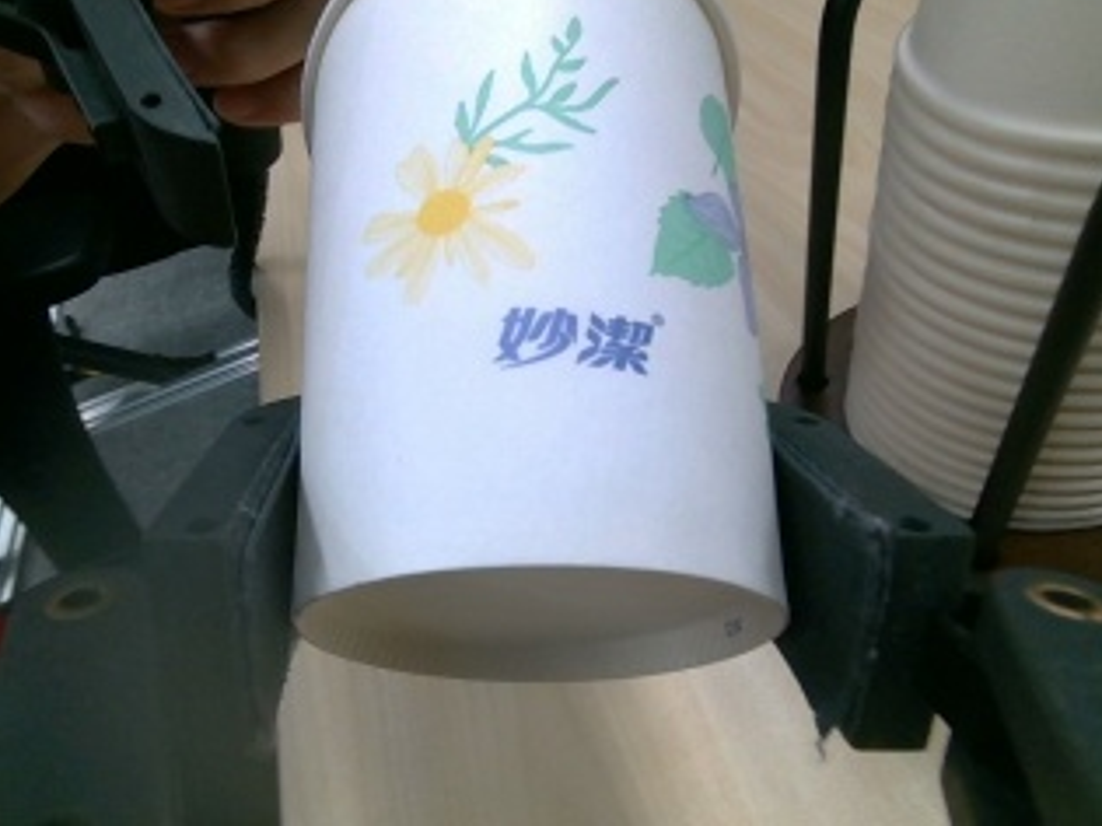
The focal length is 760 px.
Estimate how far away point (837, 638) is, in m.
0.072
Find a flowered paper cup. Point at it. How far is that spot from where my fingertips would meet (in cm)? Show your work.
Where the fingertips would meet: at (517, 449), depth: about 11.2 cm
Flowered paper cup: at (537, 526), depth: about 5.9 cm
Forward = object depth - fingertip depth = 5.9 - 11.2 = -5.3 cm
Right of the fingertips: about -0.3 cm
Down from the fingertips: about 0.3 cm
Distance = sqrt(forward^2 + right^2 + down^2) = sqrt((-5.3)^2 + (-0.3)^2 + 0.3^2) = 5.3 cm
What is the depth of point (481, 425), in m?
0.062
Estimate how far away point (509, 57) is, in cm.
7.3
